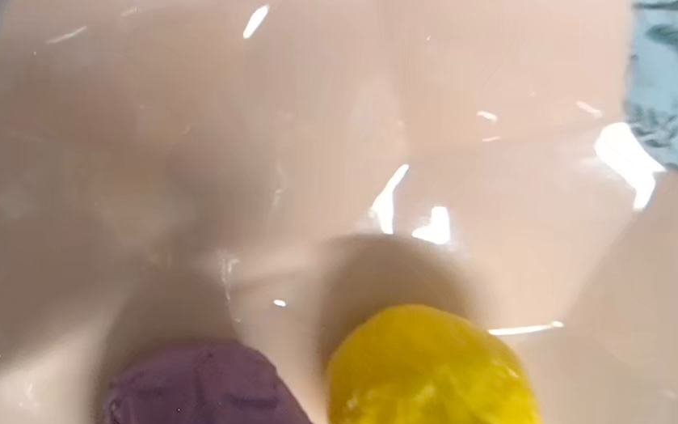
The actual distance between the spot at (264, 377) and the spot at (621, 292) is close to 11 centimetres.
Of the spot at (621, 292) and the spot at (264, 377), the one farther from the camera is the spot at (621, 292).
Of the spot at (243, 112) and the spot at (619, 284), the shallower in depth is the spot at (243, 112).
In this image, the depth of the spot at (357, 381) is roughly 14 centimetres.
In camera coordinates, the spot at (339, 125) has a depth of 14 centimetres.
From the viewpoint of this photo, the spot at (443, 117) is 15 centimetres away.
